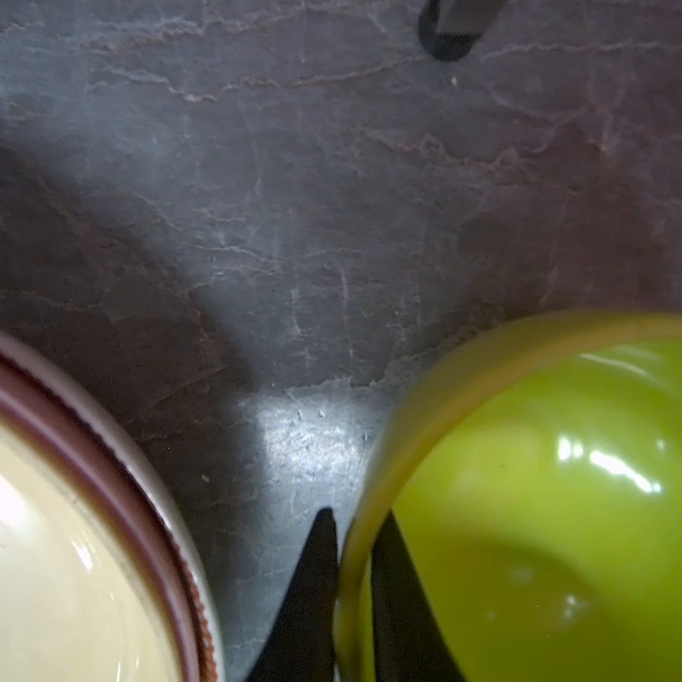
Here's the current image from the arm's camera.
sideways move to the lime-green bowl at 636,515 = Right 0.079 m
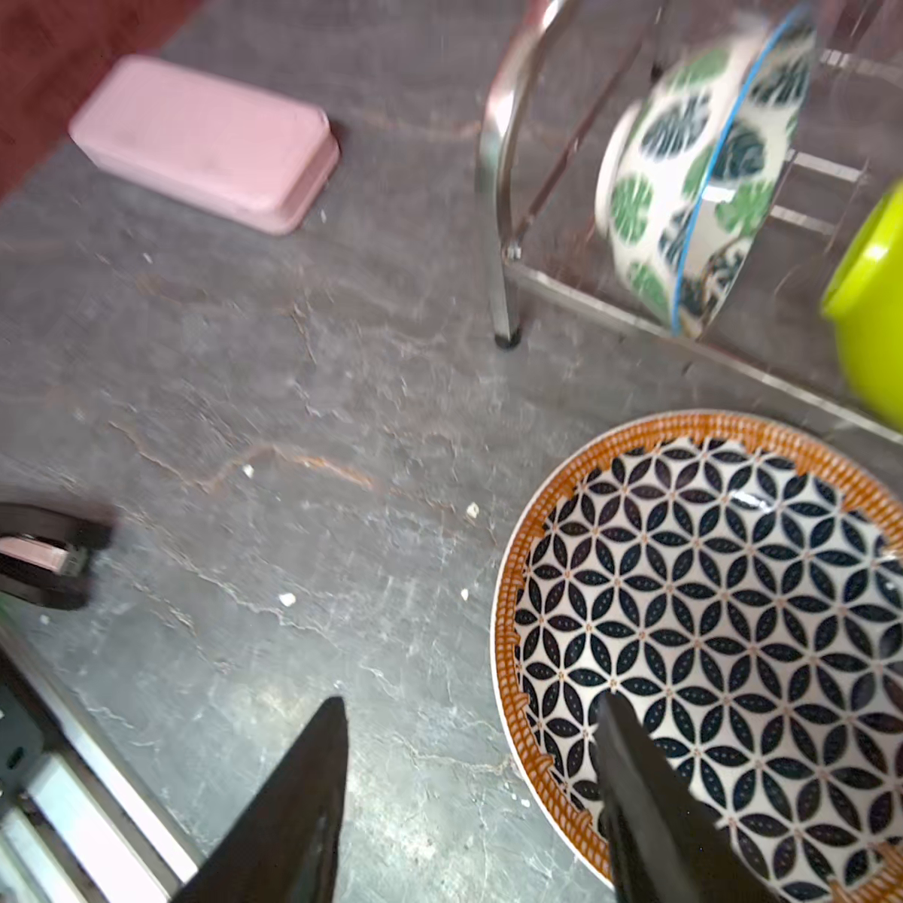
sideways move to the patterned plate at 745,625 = Right 0.139 m
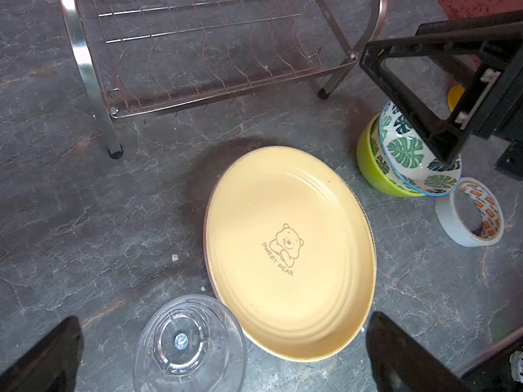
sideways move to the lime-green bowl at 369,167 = Right 0.189 m
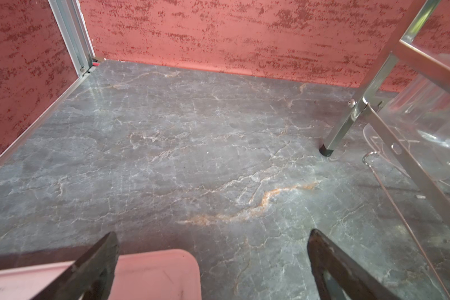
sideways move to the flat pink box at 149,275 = Left 0.044 m
